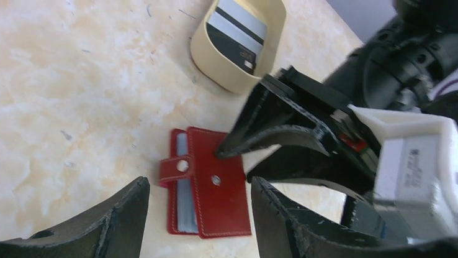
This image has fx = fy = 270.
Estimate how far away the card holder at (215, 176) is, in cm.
24.3
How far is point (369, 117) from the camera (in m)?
0.149
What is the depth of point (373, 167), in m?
0.174
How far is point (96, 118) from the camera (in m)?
0.242
